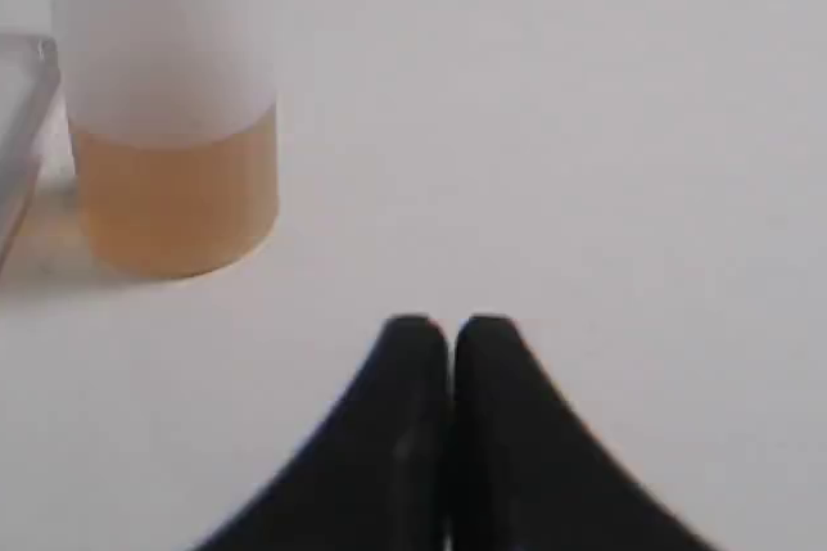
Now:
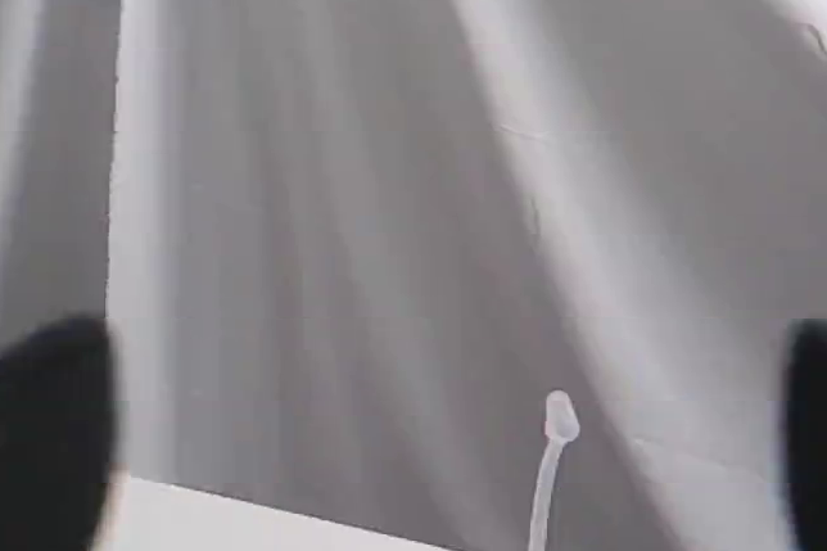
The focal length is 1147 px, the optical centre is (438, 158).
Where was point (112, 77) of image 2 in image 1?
out of view
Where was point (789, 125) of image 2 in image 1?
out of view
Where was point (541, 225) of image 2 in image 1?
out of view
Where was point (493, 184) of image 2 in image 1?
out of view
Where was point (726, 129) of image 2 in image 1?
out of view
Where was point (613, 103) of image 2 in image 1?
out of view
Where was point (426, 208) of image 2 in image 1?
out of view
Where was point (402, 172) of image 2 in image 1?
out of view
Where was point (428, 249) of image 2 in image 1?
out of view
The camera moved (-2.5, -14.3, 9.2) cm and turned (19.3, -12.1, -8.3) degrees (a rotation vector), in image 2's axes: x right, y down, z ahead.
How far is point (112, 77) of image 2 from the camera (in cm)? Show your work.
In image 1: out of view, so can't triangulate
Depth ≈ 102.0 cm
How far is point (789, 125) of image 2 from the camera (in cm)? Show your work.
In image 1: out of view, so can't triangulate
Depth ≈ 101.1 cm
